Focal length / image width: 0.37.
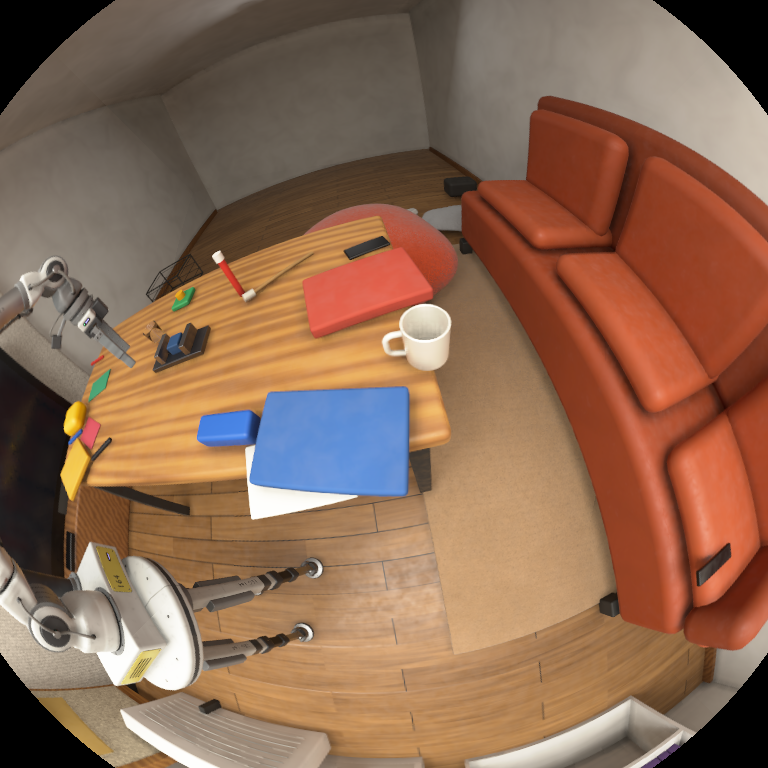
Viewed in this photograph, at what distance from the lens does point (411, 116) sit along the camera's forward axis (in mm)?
3192

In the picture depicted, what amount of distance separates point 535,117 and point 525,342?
52.42 inches

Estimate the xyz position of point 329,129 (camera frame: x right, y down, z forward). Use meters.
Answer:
(-0.894, -4.176, 3.245)

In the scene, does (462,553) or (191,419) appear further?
(462,553)

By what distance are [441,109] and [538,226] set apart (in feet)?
11.327

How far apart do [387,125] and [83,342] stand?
512.5 centimetres

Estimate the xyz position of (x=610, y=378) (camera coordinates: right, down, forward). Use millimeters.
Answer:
(748, -18, 724)

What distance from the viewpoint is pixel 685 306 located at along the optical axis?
556 millimetres

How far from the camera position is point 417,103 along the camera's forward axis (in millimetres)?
2980

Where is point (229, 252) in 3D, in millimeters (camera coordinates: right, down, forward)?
(-1777, -1512, 2671)

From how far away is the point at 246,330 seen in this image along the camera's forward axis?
669mm

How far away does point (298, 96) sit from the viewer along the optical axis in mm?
2615

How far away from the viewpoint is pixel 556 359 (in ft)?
3.364

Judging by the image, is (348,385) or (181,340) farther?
(181,340)

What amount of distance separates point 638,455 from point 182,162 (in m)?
5.923

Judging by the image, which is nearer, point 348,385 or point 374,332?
point 348,385

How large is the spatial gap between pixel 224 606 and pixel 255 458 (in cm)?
47.2

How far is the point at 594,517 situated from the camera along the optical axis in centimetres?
89.4

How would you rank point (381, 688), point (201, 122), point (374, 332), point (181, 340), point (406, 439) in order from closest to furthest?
point (406, 439) < point (374, 332) < point (181, 340) < point (381, 688) < point (201, 122)

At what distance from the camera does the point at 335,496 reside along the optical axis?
418 mm

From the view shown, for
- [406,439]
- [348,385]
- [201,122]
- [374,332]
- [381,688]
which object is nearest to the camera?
[406,439]

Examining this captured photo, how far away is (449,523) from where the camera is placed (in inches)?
40.52

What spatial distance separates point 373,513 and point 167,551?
1.296 metres
